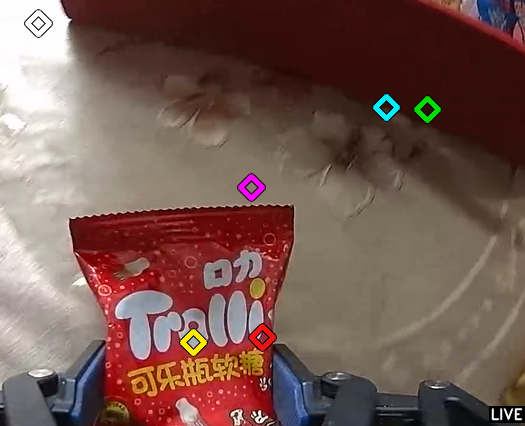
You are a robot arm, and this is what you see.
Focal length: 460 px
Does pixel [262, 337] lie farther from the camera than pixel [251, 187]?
No.
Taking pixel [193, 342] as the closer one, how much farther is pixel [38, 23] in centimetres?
It's 7.2 cm deeper.
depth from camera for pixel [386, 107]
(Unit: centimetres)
It's roughly 21.4 cm from the lens.
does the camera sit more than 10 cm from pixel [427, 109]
Yes.
